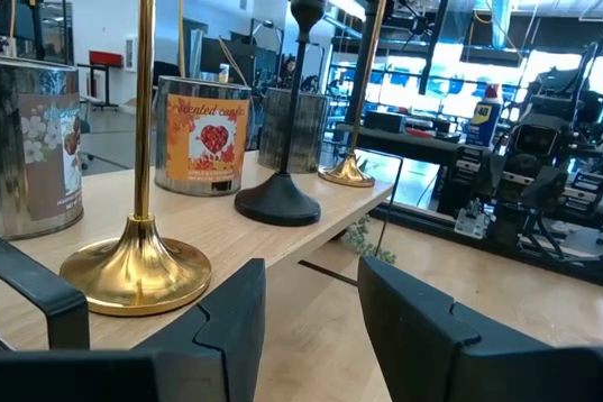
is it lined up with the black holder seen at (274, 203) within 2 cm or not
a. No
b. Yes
a.

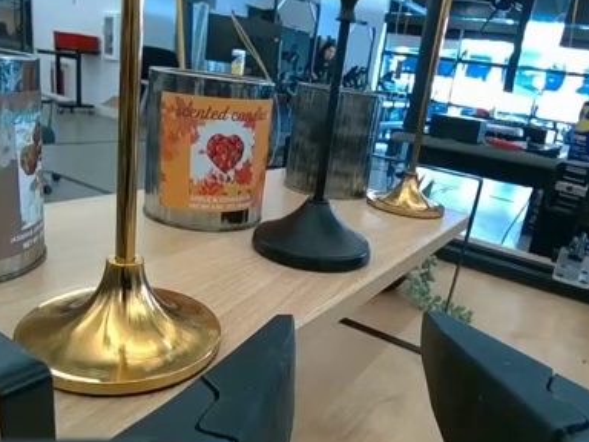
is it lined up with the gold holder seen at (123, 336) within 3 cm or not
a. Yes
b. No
b.

